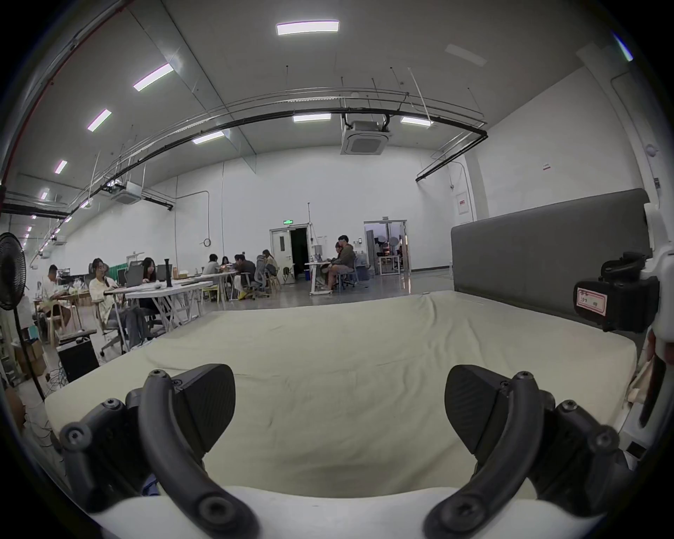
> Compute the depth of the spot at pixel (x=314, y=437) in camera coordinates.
296 millimeters
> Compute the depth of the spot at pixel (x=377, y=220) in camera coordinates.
7333 millimeters
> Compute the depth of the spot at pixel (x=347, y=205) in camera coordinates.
7210 millimeters
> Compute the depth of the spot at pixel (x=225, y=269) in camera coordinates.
4612 millimeters
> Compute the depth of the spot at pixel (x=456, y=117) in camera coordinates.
4315 millimeters
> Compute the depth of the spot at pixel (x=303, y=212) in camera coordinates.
7099 millimeters
